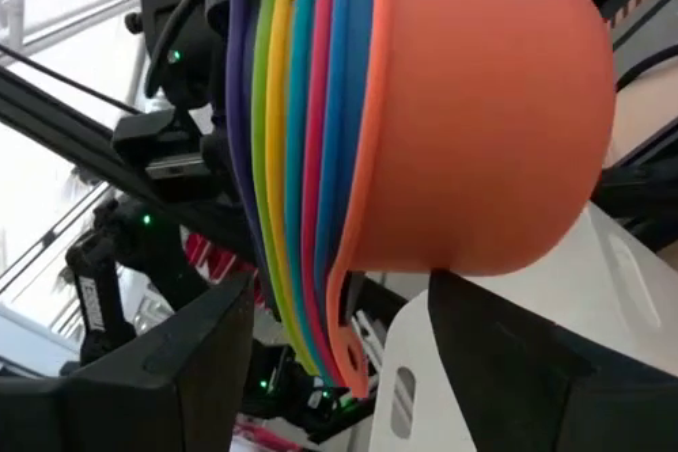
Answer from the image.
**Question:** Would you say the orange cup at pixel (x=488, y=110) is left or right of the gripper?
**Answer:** My answer: right.

